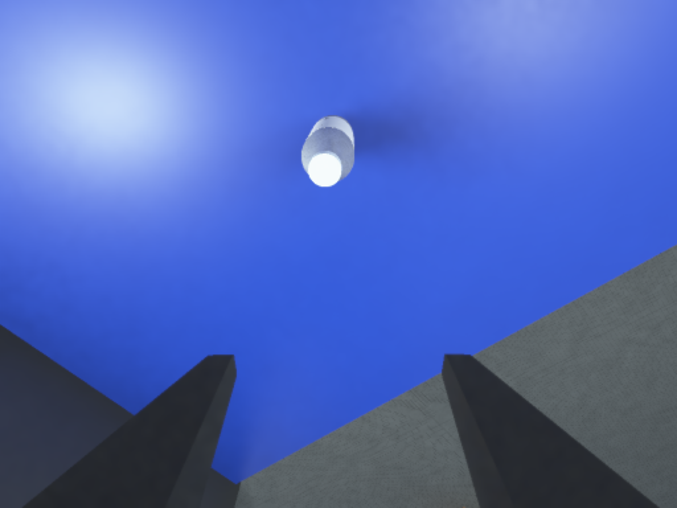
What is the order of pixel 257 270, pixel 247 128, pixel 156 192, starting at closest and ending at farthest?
pixel 247 128, pixel 156 192, pixel 257 270

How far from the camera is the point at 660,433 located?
5.901 feet

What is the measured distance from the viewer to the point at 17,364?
2.102 feet

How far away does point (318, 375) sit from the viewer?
688 mm

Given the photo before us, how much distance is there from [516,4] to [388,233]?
312mm

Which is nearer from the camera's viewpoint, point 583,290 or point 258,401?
point 583,290

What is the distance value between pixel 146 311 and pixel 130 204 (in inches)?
7.50

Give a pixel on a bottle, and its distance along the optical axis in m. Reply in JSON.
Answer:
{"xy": [328, 143], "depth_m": 0.360}

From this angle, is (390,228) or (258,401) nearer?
(390,228)

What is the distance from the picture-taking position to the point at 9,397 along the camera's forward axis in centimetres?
60.6

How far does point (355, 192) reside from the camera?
531 mm

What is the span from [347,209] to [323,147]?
0.632ft

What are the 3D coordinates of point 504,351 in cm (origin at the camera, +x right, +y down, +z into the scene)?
(70.5, 41.3, 160.1)

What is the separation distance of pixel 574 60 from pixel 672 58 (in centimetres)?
11.4

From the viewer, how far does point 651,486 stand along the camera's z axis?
6.491 feet

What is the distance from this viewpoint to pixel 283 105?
482 millimetres

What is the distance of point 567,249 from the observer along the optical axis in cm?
56.2

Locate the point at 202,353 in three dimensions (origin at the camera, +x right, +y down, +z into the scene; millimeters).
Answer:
(-242, 178, 673)
